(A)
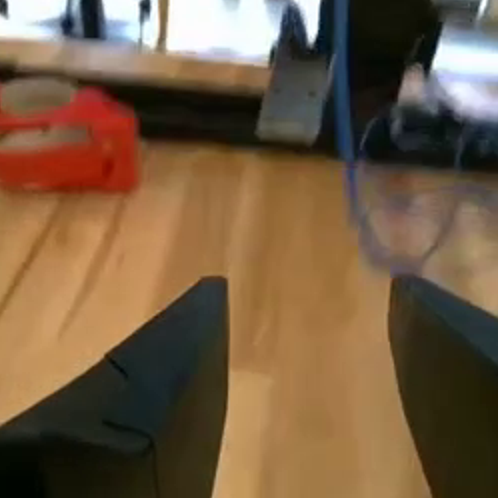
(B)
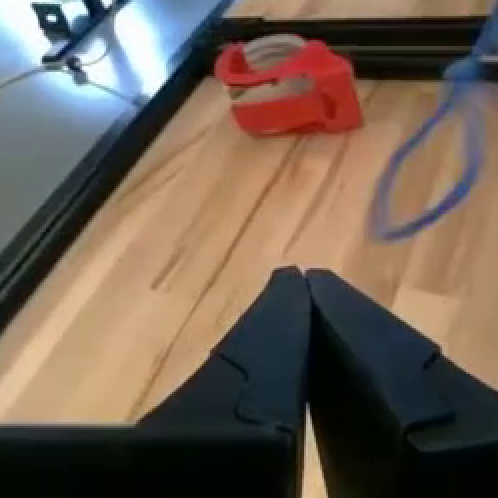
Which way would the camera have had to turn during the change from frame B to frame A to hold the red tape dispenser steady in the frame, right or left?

left

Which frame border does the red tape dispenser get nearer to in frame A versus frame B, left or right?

left

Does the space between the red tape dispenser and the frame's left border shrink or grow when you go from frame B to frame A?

shrink

